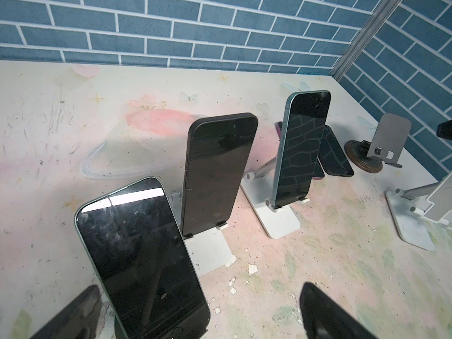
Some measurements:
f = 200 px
For the fingers to point straight at the darker phone at column 307, row 105, how much horizontal and vertical travel is needed?
The move is 13.4 cm to the right and 4.9 cm up.
Project the fingertip-to-darker phone at column 307, row 105 vector onto the approach axis: how long is it?
Looks like 18.9 cm.
Lateral offset, tool tip to the white stand at column 207, row 247?
1.5 cm to the right to line up with the white stand at column 207, row 247.
Robot, how far forward along the approach axis is the white stand at column 207, row 247 from your fingertips?
14.9 cm more.
